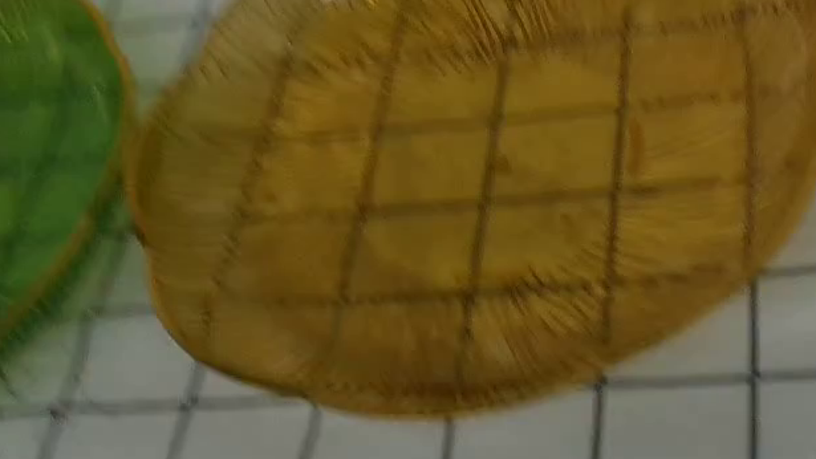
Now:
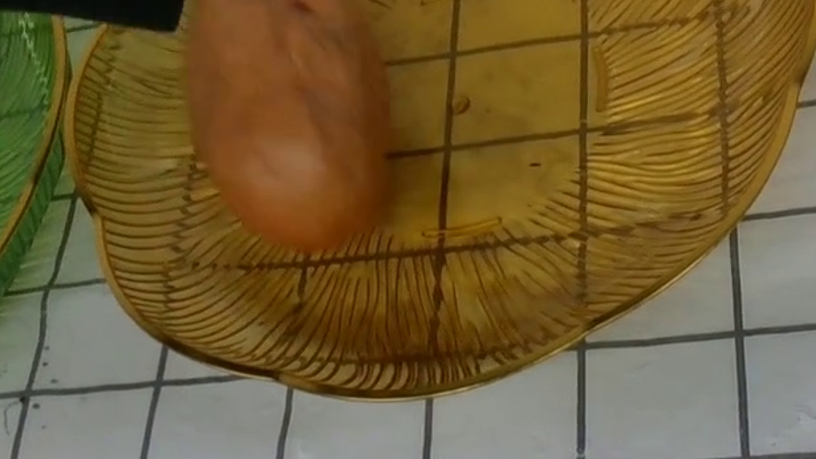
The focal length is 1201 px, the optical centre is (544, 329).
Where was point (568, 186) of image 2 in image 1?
[597, 239]
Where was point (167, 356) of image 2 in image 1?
[202, 378]
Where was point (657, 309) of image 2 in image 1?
[675, 352]
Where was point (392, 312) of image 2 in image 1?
[420, 346]
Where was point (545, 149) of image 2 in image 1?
[578, 205]
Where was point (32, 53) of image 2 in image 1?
[100, 109]
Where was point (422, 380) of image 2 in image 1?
[444, 405]
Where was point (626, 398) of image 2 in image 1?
[641, 433]
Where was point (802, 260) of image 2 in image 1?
out of view
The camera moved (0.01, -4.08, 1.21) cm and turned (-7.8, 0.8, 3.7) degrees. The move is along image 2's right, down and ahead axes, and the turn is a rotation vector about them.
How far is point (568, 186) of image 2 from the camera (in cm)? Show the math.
Same point in image 1: (597, 239)
Lens distortion: small
Without the rotation = (597, 239) rotated by (7.8, -0.8, -3.7) degrees = (570, 69)
Shift in y = 69 - 186 = -117 px
Pixels from centre = 69 - 329 = -260 px
Depth = (focal length * move down - pixels from centre * move ahead) / shift = (1201 * (-4.08) - (-260) * 1.21) / (-117) = (-4900.08 - (-314.6)) / (-117) = -4585.48 / (-117) = 39.2 cm
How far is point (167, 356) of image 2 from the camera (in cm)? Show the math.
Same point in image 1: (202, 378)
Lens distortion: small
Without the rotation = (202, 378) rotated by (7.8, -0.8, -3.7) degrees = (182, 237)
Shift in y = 237 - 356 = -119 px
Pixels from centre = 237 - 329 = -92 px
Depth = (focal length * move down - pixels from centre * move ahead) / shift = (1201 * (-4.08) - (-92) * 1.21) / (-119) = (-4900.08 - (-111.32)) / (-119) = -4788.76 / (-119) = 40.2 cm
